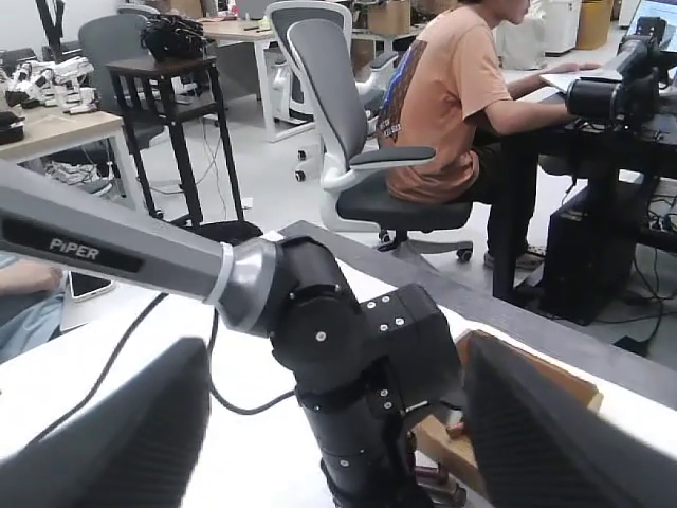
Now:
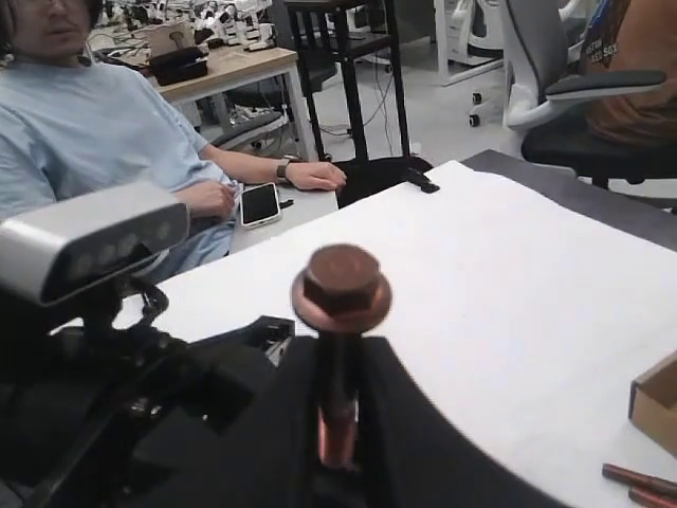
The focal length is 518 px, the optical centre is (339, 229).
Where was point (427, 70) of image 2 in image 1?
[255, 126]
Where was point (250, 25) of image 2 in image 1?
[70, 89]
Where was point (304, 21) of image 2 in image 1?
[127, 84]
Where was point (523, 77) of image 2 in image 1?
[332, 148]
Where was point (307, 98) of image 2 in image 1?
[134, 156]
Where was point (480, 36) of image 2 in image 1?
[298, 102]
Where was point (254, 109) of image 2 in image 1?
[74, 164]
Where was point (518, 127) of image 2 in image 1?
[332, 190]
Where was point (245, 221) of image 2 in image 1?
[76, 294]
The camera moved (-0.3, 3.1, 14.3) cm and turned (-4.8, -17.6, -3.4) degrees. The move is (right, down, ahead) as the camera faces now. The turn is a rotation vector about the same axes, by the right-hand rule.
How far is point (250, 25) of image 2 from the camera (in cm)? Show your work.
In image 1: (70, 89)
Lens distortion: small
With the camera's turn undone = (70, 89) rotated by (4.8, 17.6, 3.4) degrees = (254, 47)
Shift in y = 47 - 25 = 22 px
Pixels from centre = 47 - 229 = -182 px
Depth = (focal length * move down - pixels from centre * move ahead) / shift = (518 * 3.1 - (-182) * 14.3) / 22 = (1605.8 - (-2602.6)) / 22 = 4208.4 / 22 = 191.3 cm
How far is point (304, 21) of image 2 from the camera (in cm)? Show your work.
In image 1: (127, 84)
Lens distortion: small
With the camera's turn undone = (127, 84) rotated by (4.8, 17.6, 3.4) degrees = (303, 41)
Shift in y = 41 - 21 = 20 px
Pixels from centre = 41 - 229 = -188 px
Depth = (focal length * move down - pixels from centre * move ahead) / shift = (518 * 3.1 - (-188) * 14.3) / 20 = (1605.8 - (-2688.4)) / 20 = 4294.2 / 20 = 214.7 cm
